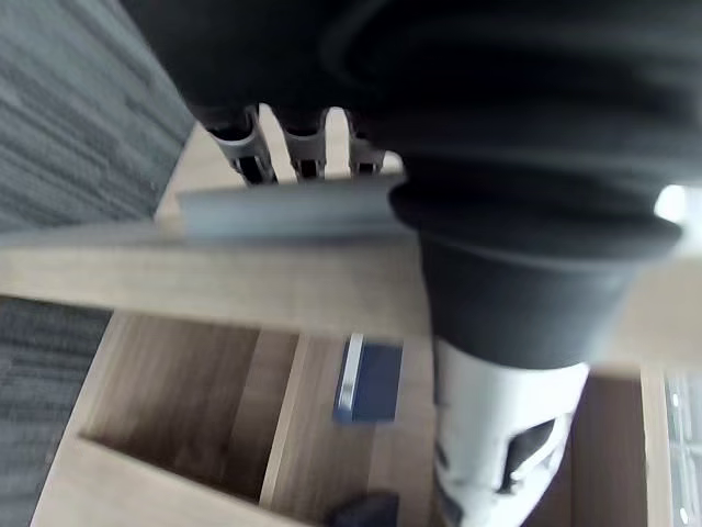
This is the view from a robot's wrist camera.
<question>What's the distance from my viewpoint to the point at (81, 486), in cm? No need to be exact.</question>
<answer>49 cm</answer>
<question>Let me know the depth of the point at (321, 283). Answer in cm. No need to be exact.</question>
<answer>10 cm</answer>
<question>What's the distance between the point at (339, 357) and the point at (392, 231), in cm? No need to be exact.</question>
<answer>47 cm</answer>
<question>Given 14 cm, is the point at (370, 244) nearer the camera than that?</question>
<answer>Yes</answer>
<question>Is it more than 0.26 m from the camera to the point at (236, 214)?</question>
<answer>No</answer>
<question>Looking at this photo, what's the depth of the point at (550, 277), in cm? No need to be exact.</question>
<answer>5 cm</answer>
